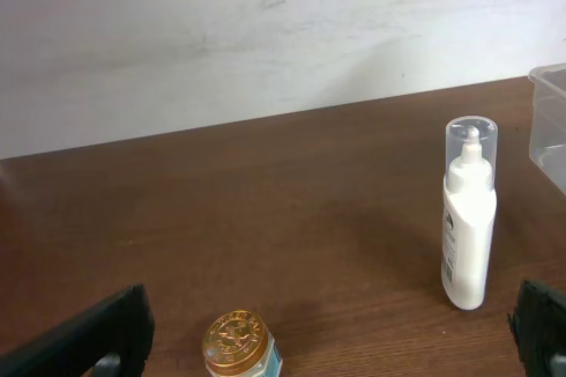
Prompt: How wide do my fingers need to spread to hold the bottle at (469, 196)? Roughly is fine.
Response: Roughly 30 millimetres.

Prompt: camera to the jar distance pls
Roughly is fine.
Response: Roughly 220 millimetres.

